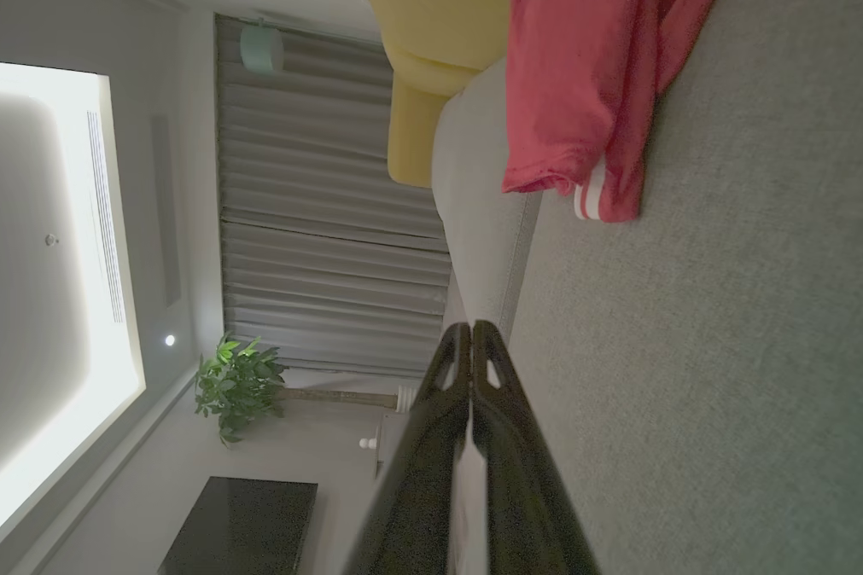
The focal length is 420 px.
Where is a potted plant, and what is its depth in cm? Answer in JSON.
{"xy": [241, 384], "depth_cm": 322.8}
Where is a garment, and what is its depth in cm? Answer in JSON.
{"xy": [586, 80], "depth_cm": 19.9}
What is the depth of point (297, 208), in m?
3.592
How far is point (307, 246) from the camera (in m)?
3.727
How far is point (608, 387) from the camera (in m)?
0.217
